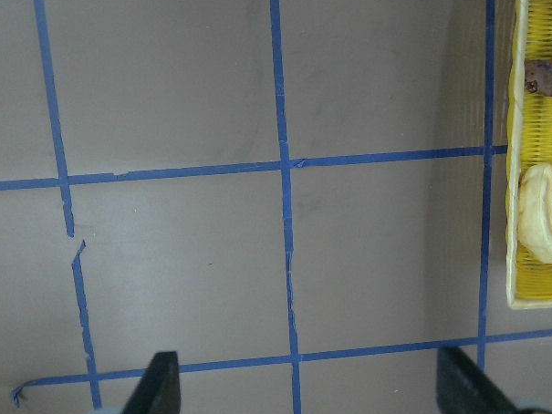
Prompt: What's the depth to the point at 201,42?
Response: Maybe 44.5 centimeters.

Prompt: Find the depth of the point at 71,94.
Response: About 44.6 centimeters.

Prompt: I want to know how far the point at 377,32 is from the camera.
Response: It's roughly 45.6 centimeters from the lens.

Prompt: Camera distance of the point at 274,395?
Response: 53.4 centimeters, roughly.

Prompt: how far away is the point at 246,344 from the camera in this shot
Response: Estimated at 51.8 centimeters.

